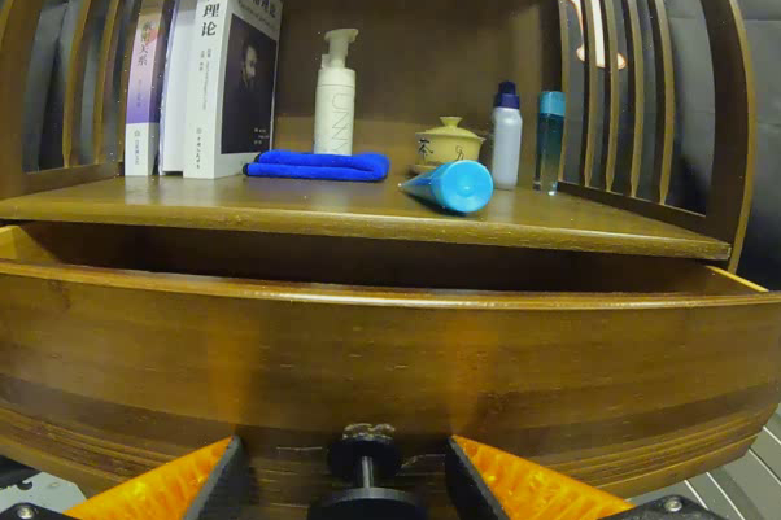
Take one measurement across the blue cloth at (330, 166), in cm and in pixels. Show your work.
Physical size ≈ 14.1 cm
Edges: (248, 164), (388, 168)
Size in pixels = √((388 − 248)² + (168 − 164)²) = 140 px
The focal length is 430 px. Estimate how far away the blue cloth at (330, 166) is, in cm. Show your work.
Depth = focal length × physical size ÷ size in pixels = 430 × 14.1 ÷ 140 = 43.3 cm
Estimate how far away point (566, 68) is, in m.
0.47
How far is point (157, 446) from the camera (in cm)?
15.0
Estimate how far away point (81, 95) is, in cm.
31.0
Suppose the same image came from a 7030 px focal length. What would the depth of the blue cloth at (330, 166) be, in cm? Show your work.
Depth = focal length × physical size ÷ size in pixels = 7030 × 14.1 ÷ 140 = 708.0 cm
